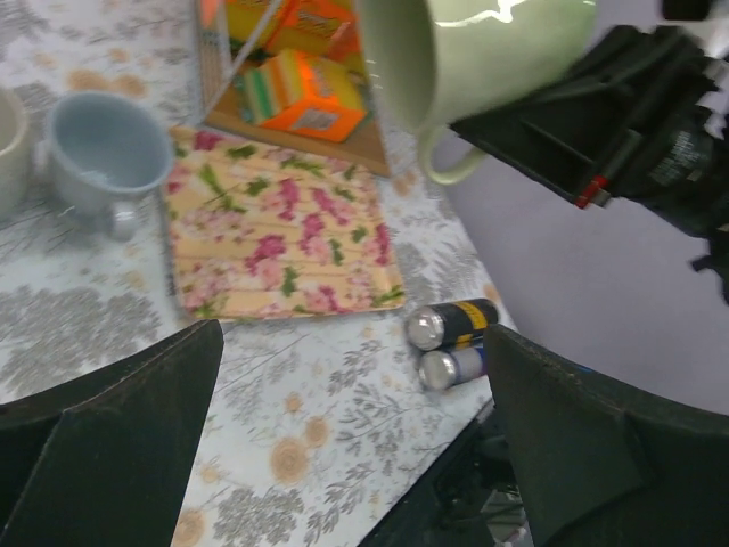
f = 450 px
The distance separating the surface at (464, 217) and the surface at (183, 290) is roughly 54.4 centimeters.
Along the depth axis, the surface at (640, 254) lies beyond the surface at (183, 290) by 23.9 centimeters.
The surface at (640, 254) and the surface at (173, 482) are 72.3 centimeters apart.
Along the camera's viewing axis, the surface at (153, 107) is 46.9 centimeters out.
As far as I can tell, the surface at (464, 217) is 80.8 centimeters from the camera.
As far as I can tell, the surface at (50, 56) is 41.9 centimeters from the camera.
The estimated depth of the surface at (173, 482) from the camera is 11.2 centimeters.
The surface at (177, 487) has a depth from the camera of 11.5 centimeters.
